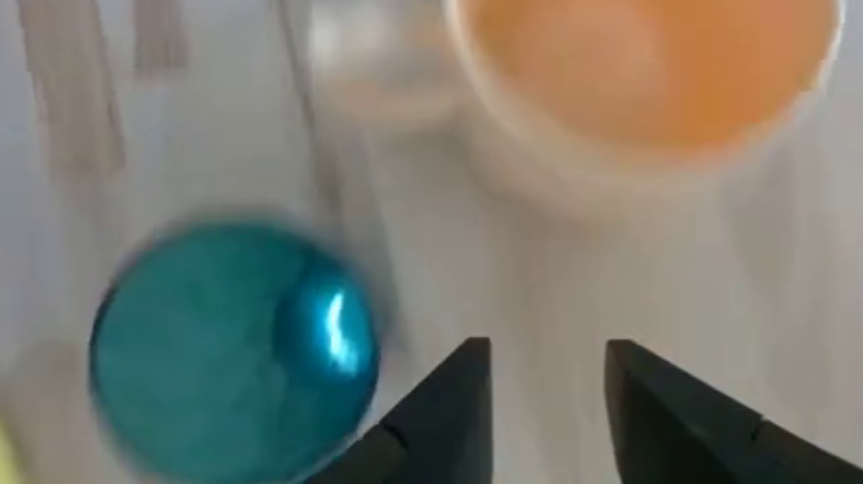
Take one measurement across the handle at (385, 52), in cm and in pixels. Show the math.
Physical size ≈ 4.5 cm
Edges: (385, 0), (385, 127)
Size in pixels = 127 − 0 = 127 px
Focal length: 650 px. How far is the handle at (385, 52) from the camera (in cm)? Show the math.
Depth = focal length × physical size ÷ size in pixels = 650 × 4.5 ÷ 127 = 23.0 cm
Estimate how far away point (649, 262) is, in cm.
22.4
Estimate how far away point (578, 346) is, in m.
0.220
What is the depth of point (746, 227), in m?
0.227
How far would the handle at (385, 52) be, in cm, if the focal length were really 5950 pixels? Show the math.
Depth = focal length × physical size ÷ size in pixels = 5950 × 4.5 ÷ 127 = 210.8 cm
